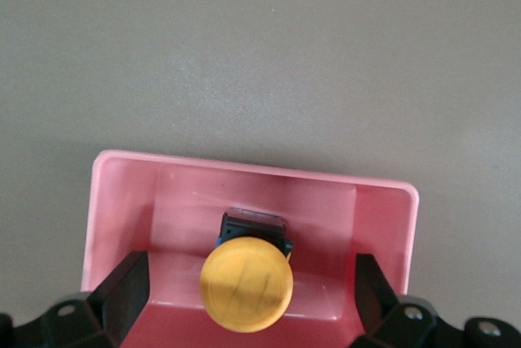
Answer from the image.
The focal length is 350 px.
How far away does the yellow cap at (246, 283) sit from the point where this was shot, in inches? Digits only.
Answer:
5.7
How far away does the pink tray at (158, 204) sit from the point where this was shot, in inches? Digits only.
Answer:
8.6
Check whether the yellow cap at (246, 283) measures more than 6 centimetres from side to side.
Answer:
No
